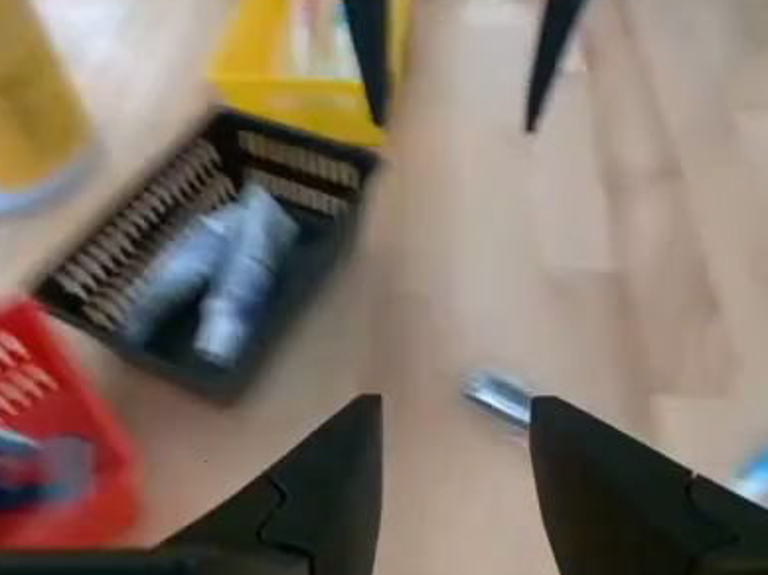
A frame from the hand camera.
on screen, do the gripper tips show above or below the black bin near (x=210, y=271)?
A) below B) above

A

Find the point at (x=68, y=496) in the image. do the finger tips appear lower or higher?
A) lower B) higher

B

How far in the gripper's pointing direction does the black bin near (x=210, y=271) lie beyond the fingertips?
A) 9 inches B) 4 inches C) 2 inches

A

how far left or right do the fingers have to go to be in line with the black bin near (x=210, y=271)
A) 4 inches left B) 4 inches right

A

